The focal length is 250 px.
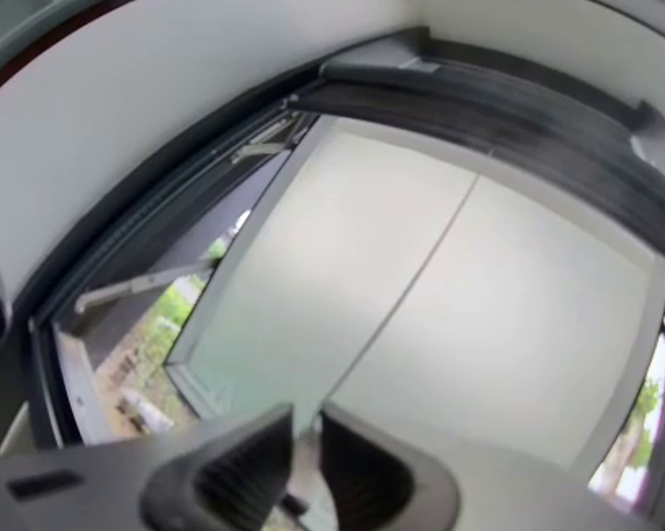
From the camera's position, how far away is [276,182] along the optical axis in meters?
0.536

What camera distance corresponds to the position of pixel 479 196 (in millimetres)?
434

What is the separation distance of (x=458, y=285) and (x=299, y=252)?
1.016 feet

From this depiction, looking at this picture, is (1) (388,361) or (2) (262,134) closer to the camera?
(1) (388,361)

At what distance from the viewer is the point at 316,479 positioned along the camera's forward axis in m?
0.350

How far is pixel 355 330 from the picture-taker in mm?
429

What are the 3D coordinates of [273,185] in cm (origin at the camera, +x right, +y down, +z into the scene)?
(-13.0, -18.2, 53.3)

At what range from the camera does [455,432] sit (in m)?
0.328

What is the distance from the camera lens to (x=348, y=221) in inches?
19.69

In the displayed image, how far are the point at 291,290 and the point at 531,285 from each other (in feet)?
1.446

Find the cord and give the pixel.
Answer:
[425, 263]

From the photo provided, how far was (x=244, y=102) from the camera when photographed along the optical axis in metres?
0.430

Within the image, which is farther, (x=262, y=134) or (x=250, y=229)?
(x=250, y=229)

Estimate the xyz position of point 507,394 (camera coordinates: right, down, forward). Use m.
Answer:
(0.283, 0.197, 0.324)

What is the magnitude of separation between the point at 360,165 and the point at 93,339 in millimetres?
696

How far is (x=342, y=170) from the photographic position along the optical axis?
1.782ft

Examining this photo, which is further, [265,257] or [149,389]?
[149,389]

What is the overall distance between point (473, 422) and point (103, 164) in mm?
736
